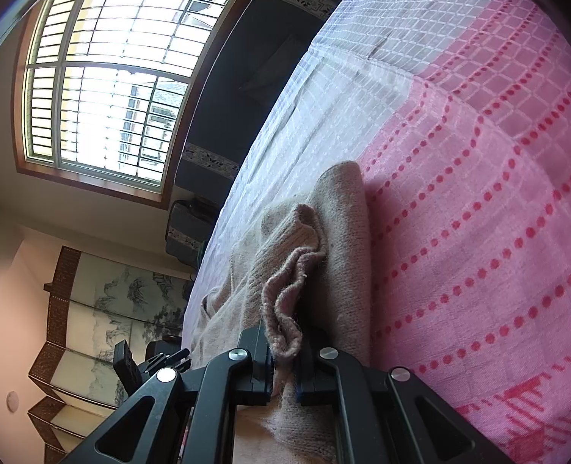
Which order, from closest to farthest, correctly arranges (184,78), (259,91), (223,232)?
(223,232) < (259,91) < (184,78)

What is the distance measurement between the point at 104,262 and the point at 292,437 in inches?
95.29

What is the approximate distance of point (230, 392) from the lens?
0.059 m

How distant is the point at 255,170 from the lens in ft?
1.119

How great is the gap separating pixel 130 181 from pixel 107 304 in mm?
1142

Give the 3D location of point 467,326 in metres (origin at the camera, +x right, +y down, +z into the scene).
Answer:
(0.059, 0.029, 0.053)

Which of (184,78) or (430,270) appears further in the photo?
(184,78)

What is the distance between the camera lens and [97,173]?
1478 millimetres

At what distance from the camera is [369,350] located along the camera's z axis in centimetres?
8.2

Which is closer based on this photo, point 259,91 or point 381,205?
point 381,205

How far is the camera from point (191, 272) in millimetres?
2151

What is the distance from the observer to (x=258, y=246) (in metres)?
0.211

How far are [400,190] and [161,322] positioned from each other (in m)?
2.278

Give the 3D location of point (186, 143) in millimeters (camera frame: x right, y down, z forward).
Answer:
(-563, -517, 1194)

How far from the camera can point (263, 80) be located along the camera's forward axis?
873mm

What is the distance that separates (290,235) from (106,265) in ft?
7.816

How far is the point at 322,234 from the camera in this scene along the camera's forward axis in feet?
0.367

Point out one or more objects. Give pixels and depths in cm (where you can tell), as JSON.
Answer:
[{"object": "folding screen", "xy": [96, 302], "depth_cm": 156.1}, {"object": "sweater", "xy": [286, 295], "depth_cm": 9.6}, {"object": "window", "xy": [107, 79]}]
